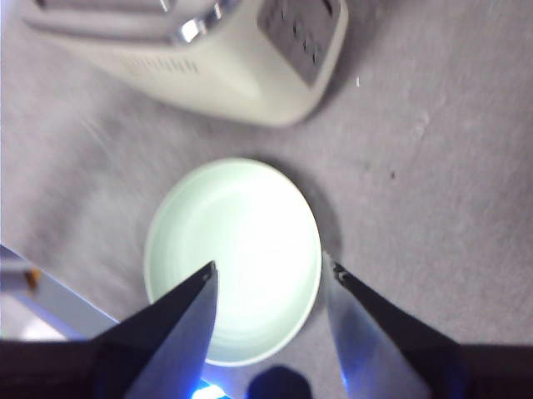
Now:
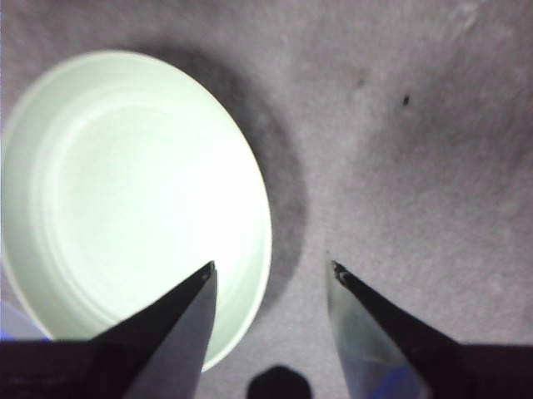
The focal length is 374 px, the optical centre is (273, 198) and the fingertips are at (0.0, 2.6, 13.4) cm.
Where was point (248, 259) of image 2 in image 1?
[305, 279]
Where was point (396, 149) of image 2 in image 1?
[389, 202]
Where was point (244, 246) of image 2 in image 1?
[303, 268]
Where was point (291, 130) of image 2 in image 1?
[329, 197]
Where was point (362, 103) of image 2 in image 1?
[368, 179]
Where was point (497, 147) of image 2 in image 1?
[446, 196]
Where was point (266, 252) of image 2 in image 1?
[317, 272]
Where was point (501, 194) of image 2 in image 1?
[453, 221]
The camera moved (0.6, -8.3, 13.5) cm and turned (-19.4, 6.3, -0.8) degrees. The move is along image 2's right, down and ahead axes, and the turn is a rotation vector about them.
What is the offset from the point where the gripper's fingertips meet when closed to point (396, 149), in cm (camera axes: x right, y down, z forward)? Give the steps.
Match in image 1: (389, 202)
Lens distortion: small
Without the rotation = (389, 202) rotated by (19.4, -6.3, 0.8) degrees = (351, 74)
Parallax in y = 74 - 149 = -75 px
Pixels from centre = 74 - 198 = -124 px
Depth = (focal length * move down - pixels from centre * move ahead) / parallax = (374 * (-8.3) - (-124) * 13.5) / (-75) = (-3104.2 - (-1674)) / (-75) = -1430.2 / (-75) = 19.1 cm
Right of the camera = (x - centre x) * depth / focal length = (396 - 273) * 19.1 / 374 = 6.3 cm
Down from the camera = (y - centre y) * depth / focal length = (149 - 198) * 19.1 / 374 = -2.5 cm
From the fingertips = (right, down, depth) - fingertips = (6.3, -2.5, 19.1) - (0.0, 2.6, 13.4) = (6.3, -5.1, 5.7) cm
Between the fingers? no
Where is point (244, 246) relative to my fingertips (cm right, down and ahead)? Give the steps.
Match in image 1: (303, 268)
Lens distortion: small
Without the rotation = (303, 268) rotated by (19.4, -6.3, 0.8) degrees = (261, 140)
Parallax in y = 140 - 246 = -106 px
Pixels from centre = 140 - 198 = -58 px
Depth = (focal length * move down - pixels from centre * move ahead) / parallax = (374 * (-8.3) - (-58) * 13.5) / (-106) = (-3104.2 - (-783)) / (-106) = -2321.2 / (-106) = 21.9 cm
Right of the camera = (x - centre x) * depth / focal length = (244 - 273) * 21.9 / 374 = -1.7 cm
Down from the camera = (y - centre y) * depth / focal length = (246 - 198) * 21.9 / 374 = 2.8 cm
From the fingertips = (right, down, depth) - fingertips = (-1.7, 2.8, 21.9) - (0.0, 2.6, 13.4) = (-1.7, 0.2, 8.5) cm
Between the fingers? no
